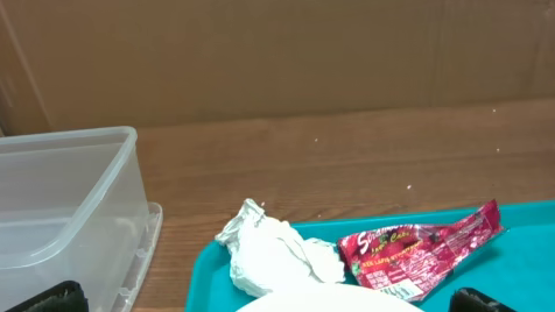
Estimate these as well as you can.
On which side of the red wrapper, left or right as the camera sees it, should a brace go so it doesn't tip when the gripper pushes it sideways?
right

With 12 o'clock as straight ahead, which is closer to the direction of the red wrapper for a viewer in front of the camera looking back at it: 3 o'clock or 9 o'clock?
9 o'clock

